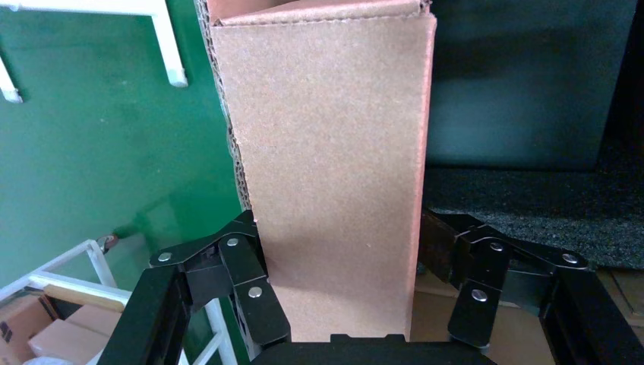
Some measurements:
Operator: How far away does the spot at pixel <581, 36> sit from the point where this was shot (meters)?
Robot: Roughly 0.268 meters from the viewpoint.
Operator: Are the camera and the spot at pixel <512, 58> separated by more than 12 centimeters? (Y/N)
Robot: Y
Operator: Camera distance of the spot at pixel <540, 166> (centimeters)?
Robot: About 32.5 centimeters.
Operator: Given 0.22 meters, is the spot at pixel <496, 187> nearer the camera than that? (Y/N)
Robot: N
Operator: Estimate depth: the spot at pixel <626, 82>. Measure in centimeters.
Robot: 27.3 centimeters or so.
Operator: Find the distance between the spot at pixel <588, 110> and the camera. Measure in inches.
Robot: Depth: 11.4 inches.
